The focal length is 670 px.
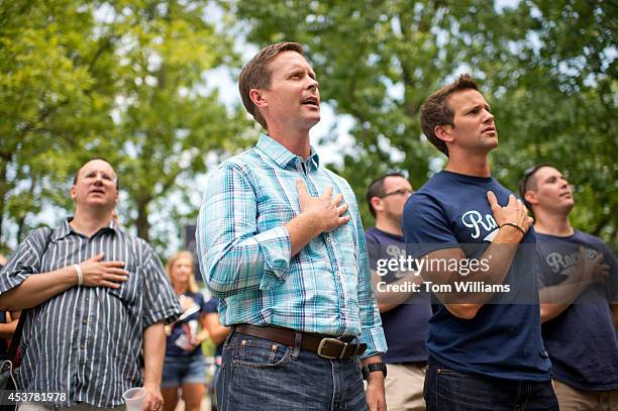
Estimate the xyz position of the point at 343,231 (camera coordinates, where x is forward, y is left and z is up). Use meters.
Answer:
(2.79, -0.15, -0.11)

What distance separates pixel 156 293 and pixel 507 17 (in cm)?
660

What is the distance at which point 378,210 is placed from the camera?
17.9 ft

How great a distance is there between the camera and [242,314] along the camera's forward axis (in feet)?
8.23

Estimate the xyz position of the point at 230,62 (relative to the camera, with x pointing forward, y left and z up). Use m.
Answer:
(16.95, 1.99, 3.64)

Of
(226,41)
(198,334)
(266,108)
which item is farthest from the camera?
(226,41)

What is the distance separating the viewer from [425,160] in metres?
12.5

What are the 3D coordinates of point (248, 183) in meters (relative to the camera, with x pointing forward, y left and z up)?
(2.62, 0.24, 0.09)

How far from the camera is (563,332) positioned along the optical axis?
12.6ft

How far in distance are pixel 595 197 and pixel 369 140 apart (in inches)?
293

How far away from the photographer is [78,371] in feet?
11.7

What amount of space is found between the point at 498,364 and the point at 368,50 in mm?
11302

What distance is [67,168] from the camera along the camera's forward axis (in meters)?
11.3

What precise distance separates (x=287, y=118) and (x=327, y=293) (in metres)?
0.78

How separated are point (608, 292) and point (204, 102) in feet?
48.7

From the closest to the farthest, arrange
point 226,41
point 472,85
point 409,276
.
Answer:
point 472,85 → point 409,276 → point 226,41

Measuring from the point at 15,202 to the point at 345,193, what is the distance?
747cm

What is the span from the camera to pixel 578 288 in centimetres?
385

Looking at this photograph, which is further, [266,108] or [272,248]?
[266,108]

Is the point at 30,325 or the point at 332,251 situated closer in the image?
the point at 332,251

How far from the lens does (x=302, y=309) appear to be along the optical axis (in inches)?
96.0

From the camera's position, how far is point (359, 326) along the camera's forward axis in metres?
2.64

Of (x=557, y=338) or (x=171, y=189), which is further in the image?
(x=171, y=189)
